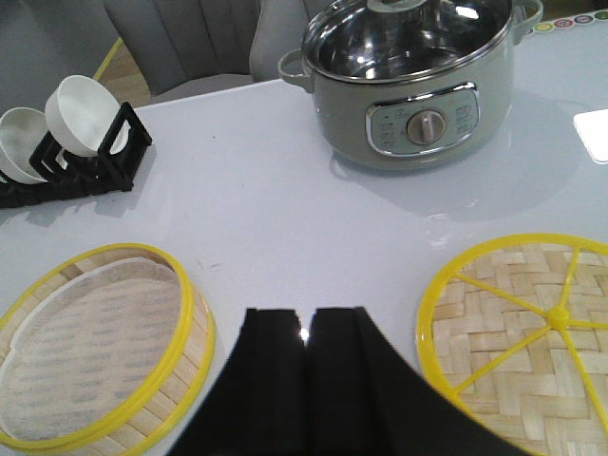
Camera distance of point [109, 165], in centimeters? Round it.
67 cm
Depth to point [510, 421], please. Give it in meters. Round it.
0.35 m
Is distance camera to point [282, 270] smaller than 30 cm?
No
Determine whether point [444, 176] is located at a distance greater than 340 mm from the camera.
Yes
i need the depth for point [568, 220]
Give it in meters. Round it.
0.48 m
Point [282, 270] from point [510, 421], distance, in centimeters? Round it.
27 cm
